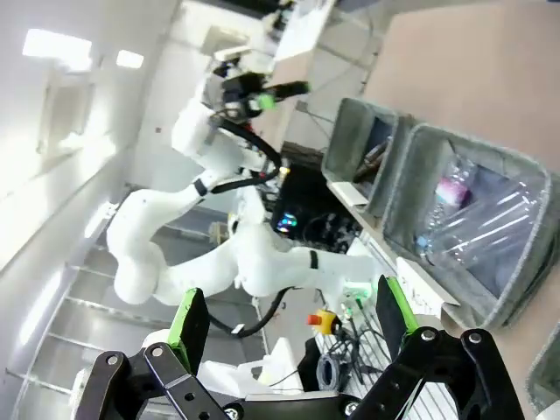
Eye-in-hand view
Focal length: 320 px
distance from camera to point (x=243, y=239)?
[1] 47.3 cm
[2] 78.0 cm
2
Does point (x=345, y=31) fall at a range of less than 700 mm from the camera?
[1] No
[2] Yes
1
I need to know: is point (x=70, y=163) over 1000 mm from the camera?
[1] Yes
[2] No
1
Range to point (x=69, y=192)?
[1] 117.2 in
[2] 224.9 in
1
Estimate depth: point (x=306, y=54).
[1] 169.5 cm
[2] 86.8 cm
1
